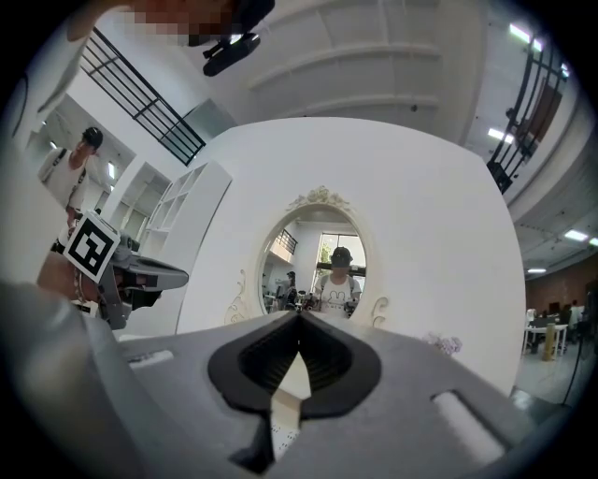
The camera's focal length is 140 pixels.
Q: Quick one: depth of the spot at pixel (257, 293)?
A: 0.589 m
Q: Give the 3D distance separating the spot at pixel (310, 240) and the spot at pixel (290, 237).
A: 0.108 m
Q: Of the spot at pixel (236, 142) and the spot at pixel (290, 237), which lies nearer to the camera?
A: the spot at pixel (290, 237)
Q: Estimate the true distance between the spot at pixel (236, 142) and the spot at pixel (268, 117).
A: 3.489 m
Q: Give the 3D distance separating the spot at pixel (196, 172) and the spot at pixel (273, 269).
A: 1.176 m
Q: Which of the spot at pixel (268, 117) or the spot at pixel (273, 269) is the shorter distance from the camera?
A: the spot at pixel (273, 269)
Q: Along the viewing direction, how far away is the spot at pixel (310, 240)?
A: 0.634 m
